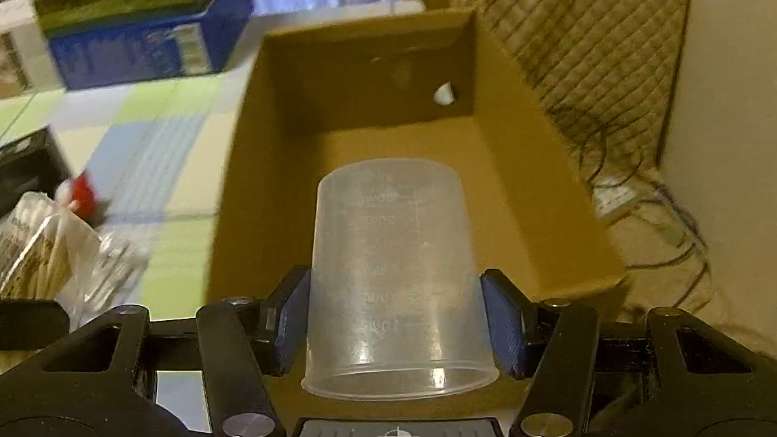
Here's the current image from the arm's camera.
[INFO] the translucent plastic cup at (396, 315) measured width: 4 cm
[INFO] far object the translucent plastic cup at (396, 315) vs the cardboard box at (7, 50): the cardboard box
